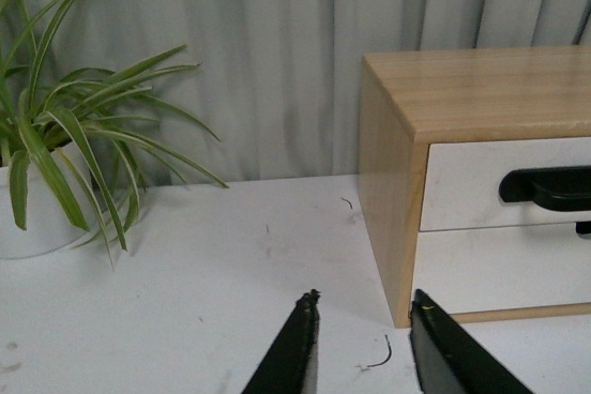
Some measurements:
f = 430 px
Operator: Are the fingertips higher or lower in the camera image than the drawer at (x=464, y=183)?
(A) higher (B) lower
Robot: B
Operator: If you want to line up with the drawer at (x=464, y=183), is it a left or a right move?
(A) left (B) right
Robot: B
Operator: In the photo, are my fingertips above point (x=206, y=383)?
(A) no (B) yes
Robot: B
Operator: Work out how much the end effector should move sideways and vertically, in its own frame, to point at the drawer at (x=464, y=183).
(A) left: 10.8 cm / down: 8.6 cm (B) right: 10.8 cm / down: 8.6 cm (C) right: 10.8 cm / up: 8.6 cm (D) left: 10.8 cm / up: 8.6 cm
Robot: B
